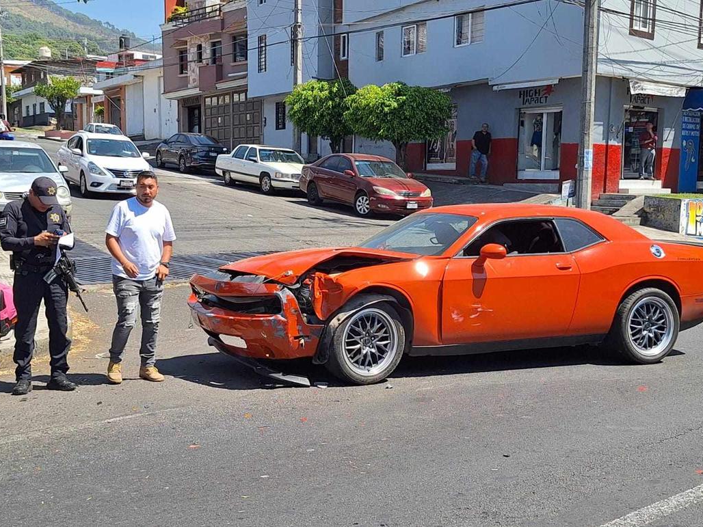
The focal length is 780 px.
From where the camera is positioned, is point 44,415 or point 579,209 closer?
point 44,415

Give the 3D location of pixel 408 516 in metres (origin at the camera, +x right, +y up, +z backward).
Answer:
(0.30, -1.32, -4.08)

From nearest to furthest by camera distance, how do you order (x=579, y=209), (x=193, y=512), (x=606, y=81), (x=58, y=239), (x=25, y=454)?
1. (x=193, y=512)
2. (x=25, y=454)
3. (x=58, y=239)
4. (x=579, y=209)
5. (x=606, y=81)

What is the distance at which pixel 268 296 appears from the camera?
6414mm

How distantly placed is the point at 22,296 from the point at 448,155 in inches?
942

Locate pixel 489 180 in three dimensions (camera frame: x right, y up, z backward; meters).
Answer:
(4.71, 2.84, -26.66)

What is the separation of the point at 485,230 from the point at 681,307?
2.28m

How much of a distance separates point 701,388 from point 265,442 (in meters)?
3.91

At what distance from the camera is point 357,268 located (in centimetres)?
658

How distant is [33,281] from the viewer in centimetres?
624

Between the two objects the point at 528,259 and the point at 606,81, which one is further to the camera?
the point at 606,81

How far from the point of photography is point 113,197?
69.8ft

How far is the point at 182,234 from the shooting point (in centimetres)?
1582

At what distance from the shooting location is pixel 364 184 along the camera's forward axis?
68.9 ft

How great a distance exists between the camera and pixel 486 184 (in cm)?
2635

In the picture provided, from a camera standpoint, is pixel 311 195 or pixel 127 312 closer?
pixel 127 312

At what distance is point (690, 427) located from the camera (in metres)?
5.66

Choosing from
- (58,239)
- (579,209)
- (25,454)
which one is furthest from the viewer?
(579,209)

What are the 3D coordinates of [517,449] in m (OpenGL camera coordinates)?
(1.08, -1.22, -5.13)

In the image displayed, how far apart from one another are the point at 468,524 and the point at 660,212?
1810cm

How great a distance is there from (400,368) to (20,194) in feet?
34.6

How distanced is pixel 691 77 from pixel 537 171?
6050mm

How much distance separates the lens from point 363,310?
6.46 metres
